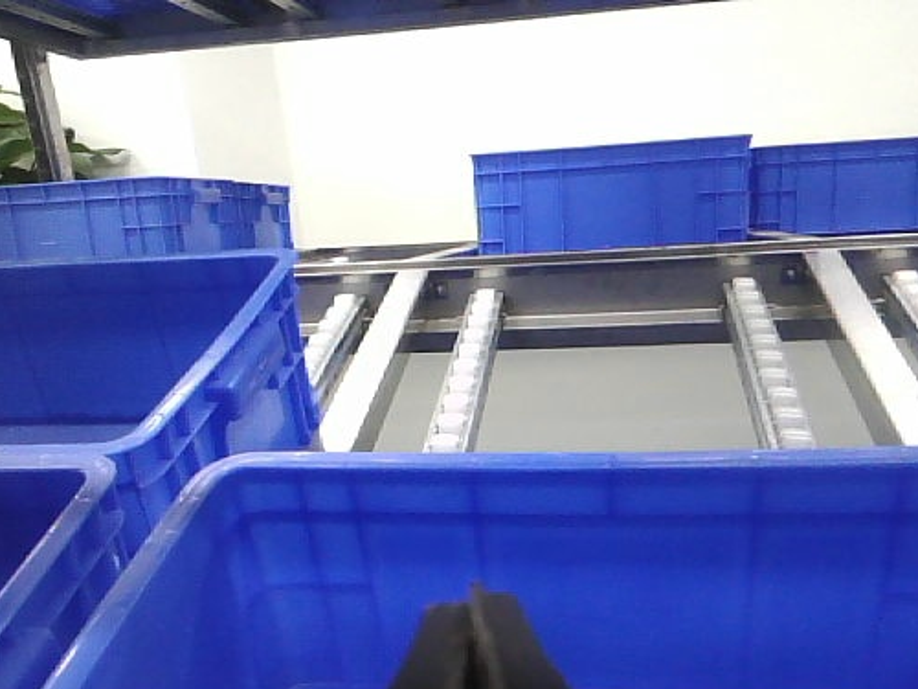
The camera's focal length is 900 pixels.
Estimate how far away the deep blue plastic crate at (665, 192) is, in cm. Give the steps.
Actual span ≈ 42.4 cm
Edges: (476, 203), (745, 188)
Span in pixels = √((745 - 476)² + (203 - 188)²) = 269 px
Depth = focal length · actual span / span in pixels = 900 · 42.4 / 269 = 141.9 cm
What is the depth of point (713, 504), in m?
0.445
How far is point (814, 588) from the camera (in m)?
0.463
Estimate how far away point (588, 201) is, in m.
1.460
